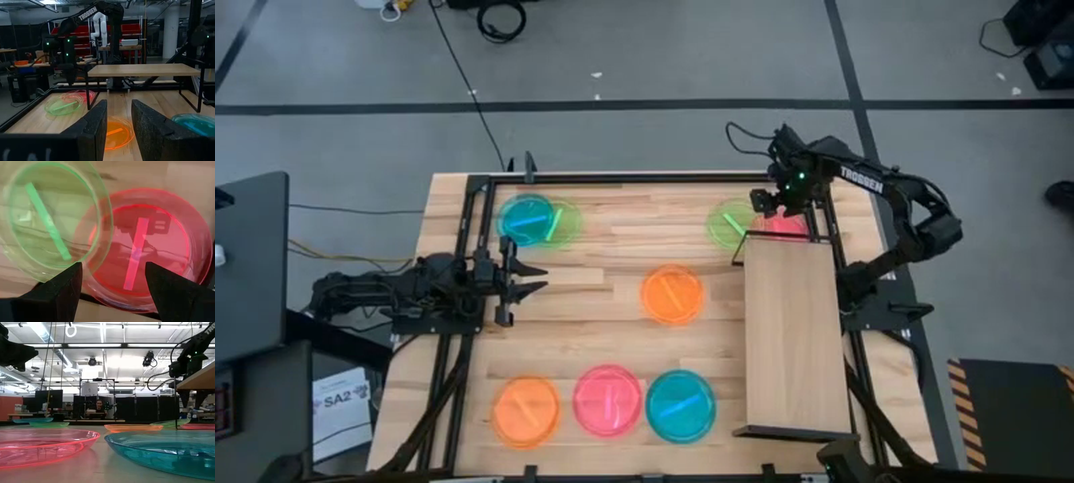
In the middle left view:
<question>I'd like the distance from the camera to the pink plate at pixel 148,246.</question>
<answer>Approximately 0.179 meters.</answer>
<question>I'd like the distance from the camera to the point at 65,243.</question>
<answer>Approximately 0.192 meters.</answer>
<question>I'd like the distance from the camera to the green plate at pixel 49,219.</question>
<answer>Approximately 0.184 meters.</answer>
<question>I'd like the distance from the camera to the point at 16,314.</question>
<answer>Approximately 0.035 meters.</answer>
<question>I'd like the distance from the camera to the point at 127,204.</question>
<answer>Approximately 0.167 meters.</answer>
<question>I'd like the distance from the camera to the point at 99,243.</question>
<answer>Approximately 0.186 meters.</answer>
